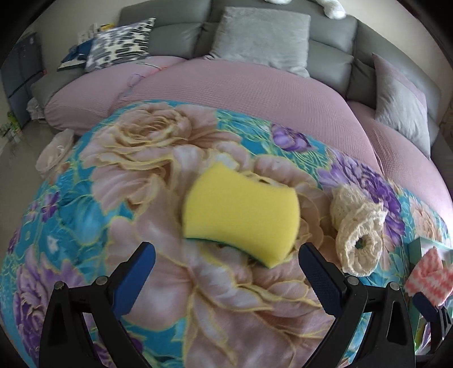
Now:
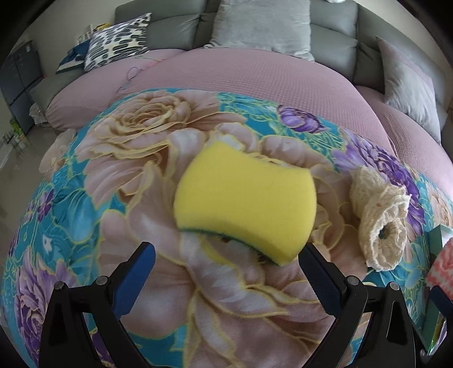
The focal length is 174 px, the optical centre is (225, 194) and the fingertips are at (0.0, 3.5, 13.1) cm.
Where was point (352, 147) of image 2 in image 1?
[337, 166]
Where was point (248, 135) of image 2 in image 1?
[242, 154]
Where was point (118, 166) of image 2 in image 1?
[125, 176]
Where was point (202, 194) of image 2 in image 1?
[203, 208]
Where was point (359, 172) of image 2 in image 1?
[339, 190]
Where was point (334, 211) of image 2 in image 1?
[314, 223]
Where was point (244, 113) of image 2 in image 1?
[239, 133]
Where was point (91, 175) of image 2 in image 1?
[99, 183]
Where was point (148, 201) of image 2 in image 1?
[154, 210]
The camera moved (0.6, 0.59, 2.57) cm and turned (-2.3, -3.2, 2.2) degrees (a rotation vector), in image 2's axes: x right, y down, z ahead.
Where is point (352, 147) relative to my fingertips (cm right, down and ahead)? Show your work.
Match in image 1: (337, 166)
Lens distortion: too large to triangulate
Depth ≈ 19.1 cm
Right of the camera ≈ 18.0 cm
Down from the camera ≈ -6.6 cm
From the fingertips = (right, down, depth) − fingertips = (18.0, -6.6, 19.1) − (0.0, 3.5, 13.1) = (18.0, -10.1, 6.0) cm
Would closing now pinch that exact spot? no
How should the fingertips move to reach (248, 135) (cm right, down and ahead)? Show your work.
Match in image 1: (242, 154)
Lens distortion: too large to triangulate
Depth ≈ 18.9 cm
Right of the camera ≈ 2.6 cm
Down from the camera ≈ -6.8 cm
From the fingertips = (right, down, depth) − fingertips = (2.6, -6.8, 18.9) − (0.0, 3.5, 13.1) = (2.6, -10.3, 5.8) cm
Would closing now pinch that exact spot? no
